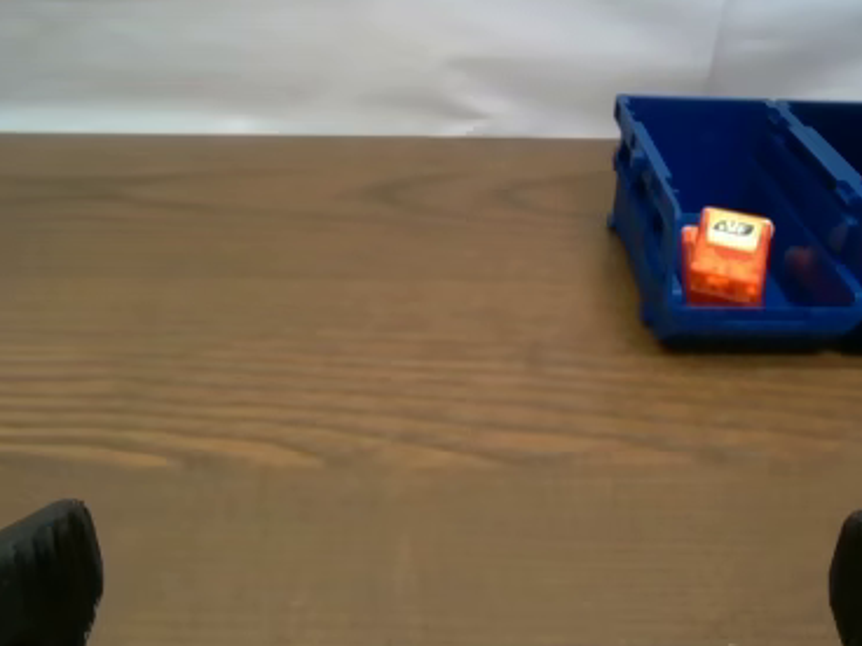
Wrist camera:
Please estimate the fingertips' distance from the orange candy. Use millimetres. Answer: 332
